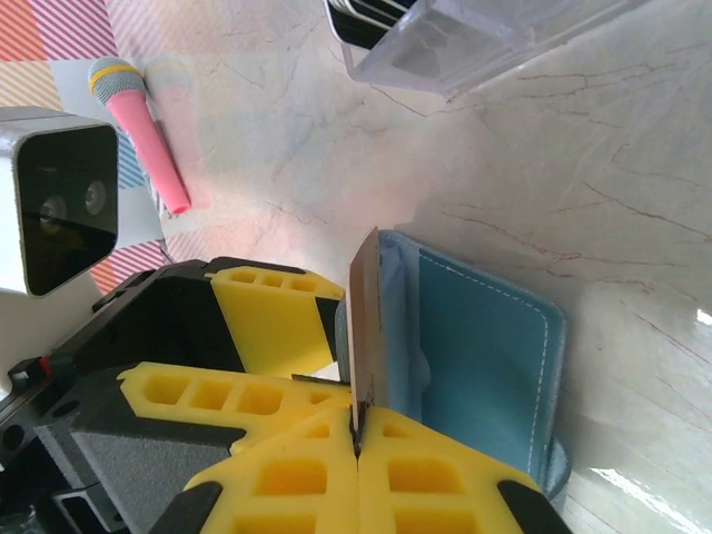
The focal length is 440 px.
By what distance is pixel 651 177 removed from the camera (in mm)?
93

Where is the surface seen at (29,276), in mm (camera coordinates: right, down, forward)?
(-78, 2, 105)

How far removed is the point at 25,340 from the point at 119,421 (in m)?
0.050

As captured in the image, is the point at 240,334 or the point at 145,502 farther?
the point at 240,334

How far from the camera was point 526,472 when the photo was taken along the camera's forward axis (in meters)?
0.136

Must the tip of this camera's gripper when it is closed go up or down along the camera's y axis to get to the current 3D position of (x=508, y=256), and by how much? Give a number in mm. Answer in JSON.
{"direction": "up", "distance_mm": 39}

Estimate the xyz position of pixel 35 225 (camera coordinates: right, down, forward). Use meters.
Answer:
(-0.076, -0.010, 0.104)

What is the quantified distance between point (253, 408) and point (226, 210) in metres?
0.265

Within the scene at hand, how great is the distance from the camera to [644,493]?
0.115m

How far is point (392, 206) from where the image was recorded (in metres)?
0.171

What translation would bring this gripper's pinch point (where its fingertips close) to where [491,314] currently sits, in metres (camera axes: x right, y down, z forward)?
(0.041, -0.021, 0.041)

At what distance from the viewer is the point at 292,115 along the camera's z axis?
0.710 ft

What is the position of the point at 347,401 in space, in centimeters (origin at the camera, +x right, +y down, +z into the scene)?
(-0.1, 3.4, 11.1)

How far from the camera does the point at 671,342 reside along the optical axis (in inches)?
3.89

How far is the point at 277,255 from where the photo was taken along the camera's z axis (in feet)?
0.939

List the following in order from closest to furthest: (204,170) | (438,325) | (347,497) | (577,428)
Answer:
(347,497)
(577,428)
(438,325)
(204,170)

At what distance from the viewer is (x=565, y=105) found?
10.3 cm

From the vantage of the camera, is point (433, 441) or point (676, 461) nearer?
point (433, 441)

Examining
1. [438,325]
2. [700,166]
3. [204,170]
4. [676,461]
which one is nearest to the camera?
[700,166]

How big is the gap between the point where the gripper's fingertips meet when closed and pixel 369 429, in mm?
16

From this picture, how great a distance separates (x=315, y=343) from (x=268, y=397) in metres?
0.058

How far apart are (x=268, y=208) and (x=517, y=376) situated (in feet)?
0.627

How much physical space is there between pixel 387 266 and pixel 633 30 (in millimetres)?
94

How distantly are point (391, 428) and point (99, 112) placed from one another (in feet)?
2.209

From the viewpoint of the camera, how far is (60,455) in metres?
0.101

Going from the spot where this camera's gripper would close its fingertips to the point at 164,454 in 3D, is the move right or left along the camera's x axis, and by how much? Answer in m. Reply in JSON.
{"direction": "left", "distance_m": 0.042}

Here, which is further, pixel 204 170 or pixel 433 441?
pixel 204 170
